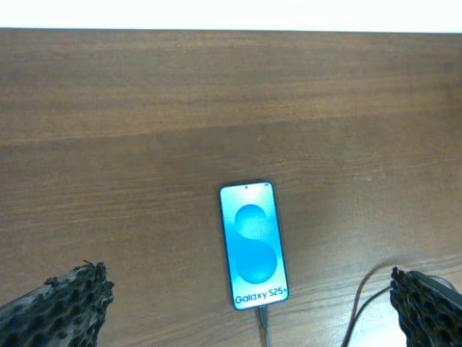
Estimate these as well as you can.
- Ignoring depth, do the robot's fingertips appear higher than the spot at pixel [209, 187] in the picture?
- No.
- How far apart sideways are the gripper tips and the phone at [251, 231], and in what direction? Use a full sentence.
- The lateral move that lines the hand up with the phone at [251, 231] is 0.008 m left.
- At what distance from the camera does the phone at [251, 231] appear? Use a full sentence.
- The camera is separated from the phone at [251, 231] by 0.412 m.
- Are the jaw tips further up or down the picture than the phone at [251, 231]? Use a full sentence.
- In the picture, the jaw tips appear further down.
